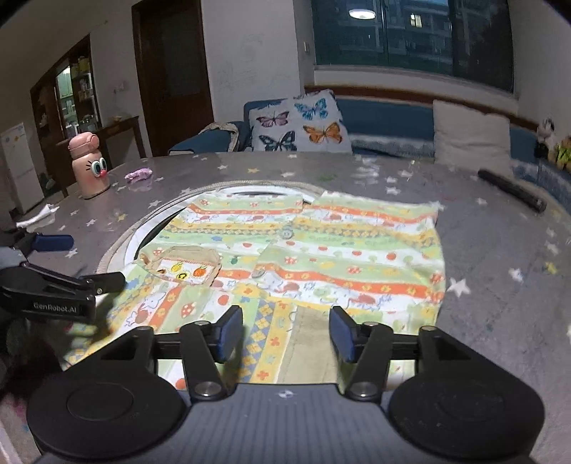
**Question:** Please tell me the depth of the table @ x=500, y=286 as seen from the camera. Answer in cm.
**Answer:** 19.0

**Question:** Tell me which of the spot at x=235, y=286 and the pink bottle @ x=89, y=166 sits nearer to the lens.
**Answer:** spot at x=235, y=286

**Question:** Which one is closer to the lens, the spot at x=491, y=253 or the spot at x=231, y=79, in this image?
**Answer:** spot at x=491, y=253

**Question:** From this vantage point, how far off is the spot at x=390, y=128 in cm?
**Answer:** 155.8

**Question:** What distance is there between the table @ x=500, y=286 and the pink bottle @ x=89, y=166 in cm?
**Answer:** 72.1

